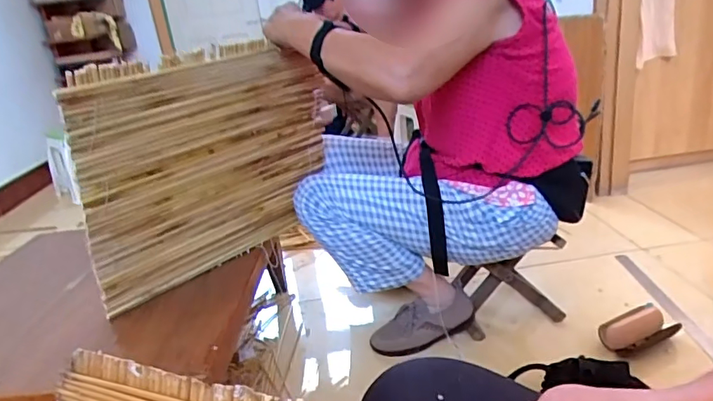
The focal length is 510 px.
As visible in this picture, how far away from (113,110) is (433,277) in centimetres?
68.2

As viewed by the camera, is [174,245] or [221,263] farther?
[221,263]

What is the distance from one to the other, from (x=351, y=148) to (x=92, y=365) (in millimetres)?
811

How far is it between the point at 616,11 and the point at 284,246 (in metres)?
1.258

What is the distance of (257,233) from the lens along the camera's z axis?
1080 millimetres

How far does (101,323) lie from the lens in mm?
902

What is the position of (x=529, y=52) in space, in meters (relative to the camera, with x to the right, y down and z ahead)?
(0.298, -0.253, 0.873)

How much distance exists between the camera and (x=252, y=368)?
3.550 feet

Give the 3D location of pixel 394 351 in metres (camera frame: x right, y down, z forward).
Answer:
(0.081, 0.318, 1.067)

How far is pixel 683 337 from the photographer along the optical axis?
39.15 inches

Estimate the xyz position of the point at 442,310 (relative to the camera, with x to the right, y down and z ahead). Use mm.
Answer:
(183, 234, 1082)

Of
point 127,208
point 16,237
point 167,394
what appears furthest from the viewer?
point 16,237

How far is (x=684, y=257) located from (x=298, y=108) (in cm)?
107.3

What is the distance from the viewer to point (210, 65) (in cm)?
79.4

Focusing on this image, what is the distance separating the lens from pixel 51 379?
86.6 cm

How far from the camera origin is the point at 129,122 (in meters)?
0.743

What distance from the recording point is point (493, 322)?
1163mm

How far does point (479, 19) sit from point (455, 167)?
268 millimetres

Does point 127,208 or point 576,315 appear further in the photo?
point 576,315

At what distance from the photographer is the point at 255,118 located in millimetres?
922

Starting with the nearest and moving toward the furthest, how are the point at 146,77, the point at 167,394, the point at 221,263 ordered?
the point at 167,394
the point at 146,77
the point at 221,263

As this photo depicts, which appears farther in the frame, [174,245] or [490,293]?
[490,293]

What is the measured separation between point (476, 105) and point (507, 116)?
60 mm
